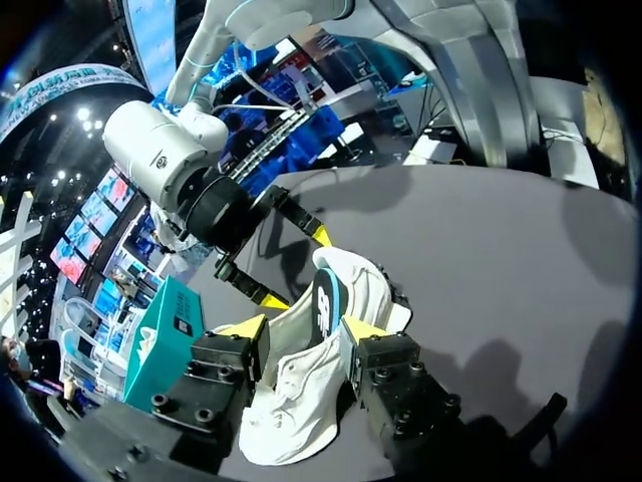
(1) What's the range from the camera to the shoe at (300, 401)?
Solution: 144 millimetres
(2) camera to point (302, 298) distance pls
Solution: 222 millimetres
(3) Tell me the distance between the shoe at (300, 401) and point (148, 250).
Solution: 7038 millimetres
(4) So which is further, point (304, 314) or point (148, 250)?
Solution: Point (148, 250)
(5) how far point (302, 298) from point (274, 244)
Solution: 341 millimetres
